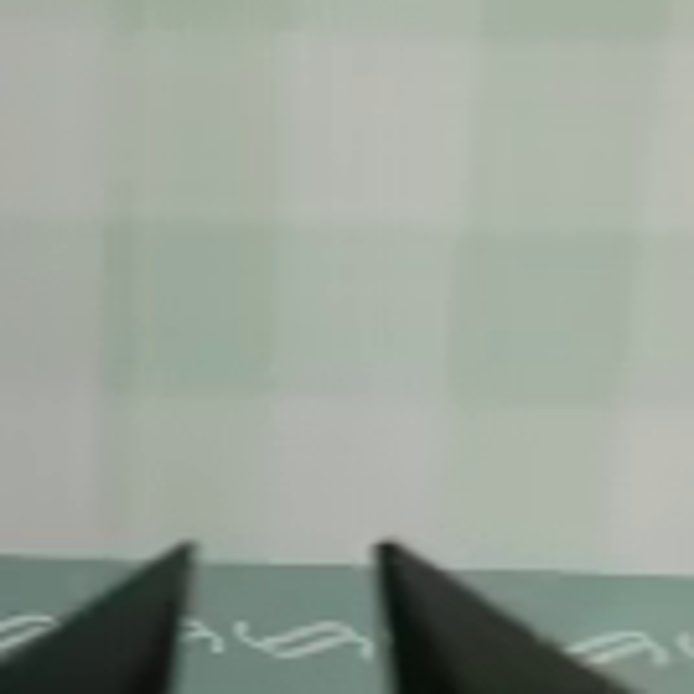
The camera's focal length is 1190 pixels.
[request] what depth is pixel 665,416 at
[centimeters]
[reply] That's 28.8 cm.
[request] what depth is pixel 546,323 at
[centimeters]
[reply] That's 28.1 cm.
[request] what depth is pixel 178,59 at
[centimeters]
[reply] That's 26.2 cm.
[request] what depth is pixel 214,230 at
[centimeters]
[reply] That's 27.1 cm.
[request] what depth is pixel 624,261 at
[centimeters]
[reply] That's 27.9 cm.
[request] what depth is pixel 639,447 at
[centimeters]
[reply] That's 29.0 cm.
